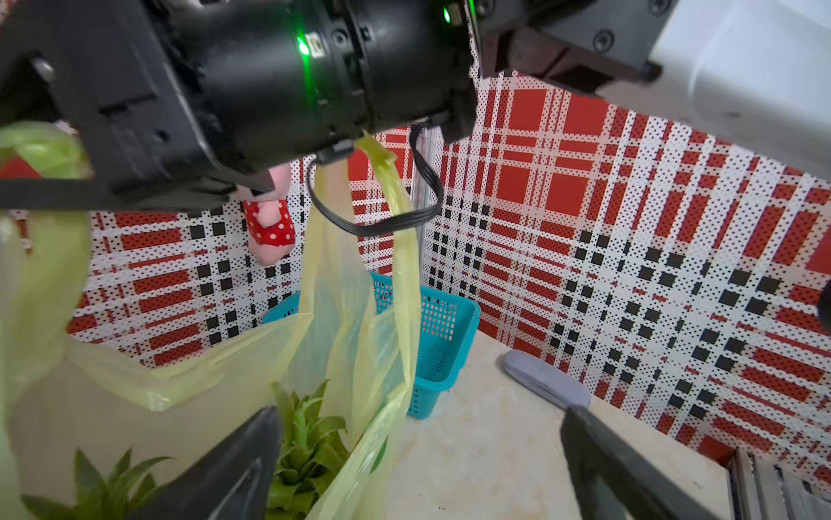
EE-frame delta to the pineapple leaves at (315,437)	8.3 cm to the left, 13.7 cm down, 8.5 cm forward
